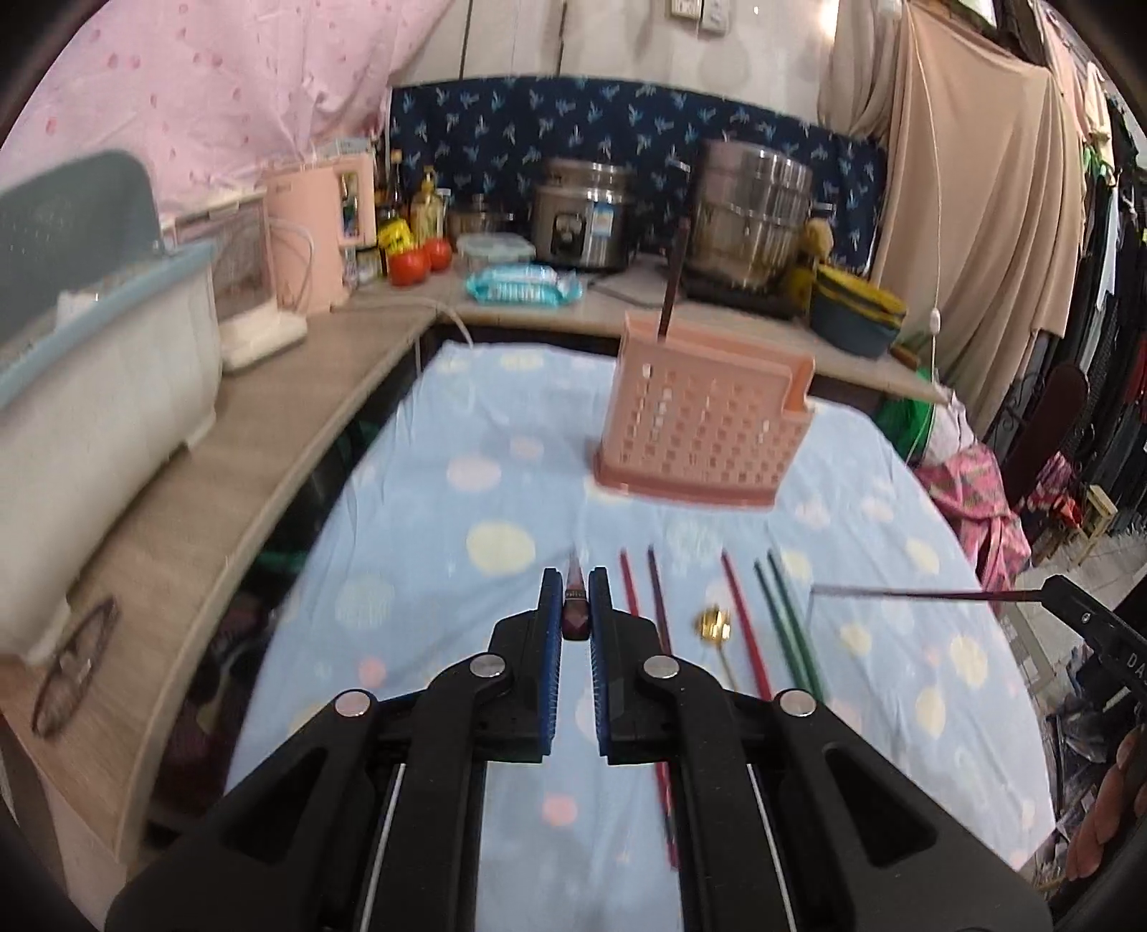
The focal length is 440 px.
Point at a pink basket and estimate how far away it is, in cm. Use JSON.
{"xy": [707, 419], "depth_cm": 35.4}
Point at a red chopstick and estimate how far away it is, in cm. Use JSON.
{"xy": [735, 587], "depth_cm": 32.7}
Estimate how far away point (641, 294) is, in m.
0.856
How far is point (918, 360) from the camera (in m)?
0.812
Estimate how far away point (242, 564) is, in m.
0.237
